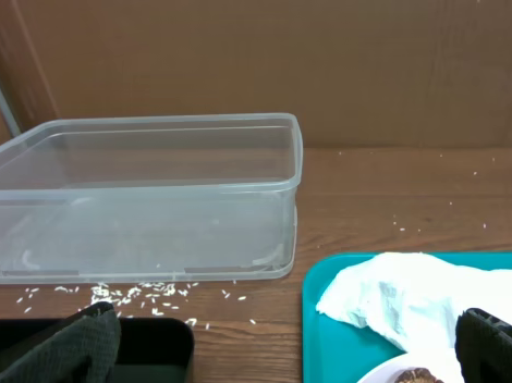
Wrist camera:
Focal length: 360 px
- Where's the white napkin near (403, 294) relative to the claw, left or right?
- Right
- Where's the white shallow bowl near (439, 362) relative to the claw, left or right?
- Right
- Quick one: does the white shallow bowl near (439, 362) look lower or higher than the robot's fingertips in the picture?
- Lower
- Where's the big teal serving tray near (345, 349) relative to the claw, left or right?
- Right
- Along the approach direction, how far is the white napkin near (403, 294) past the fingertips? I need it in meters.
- 0.134 meters
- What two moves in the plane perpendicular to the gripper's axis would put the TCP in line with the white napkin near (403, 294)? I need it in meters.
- Right by 0.085 meters, down by 0.109 meters
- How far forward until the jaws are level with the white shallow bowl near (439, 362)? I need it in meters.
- 0.094 meters
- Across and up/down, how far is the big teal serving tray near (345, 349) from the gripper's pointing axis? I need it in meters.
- Right by 0.043 meters, down by 0.150 meters
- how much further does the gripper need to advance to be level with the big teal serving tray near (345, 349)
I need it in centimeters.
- 11.9 centimeters
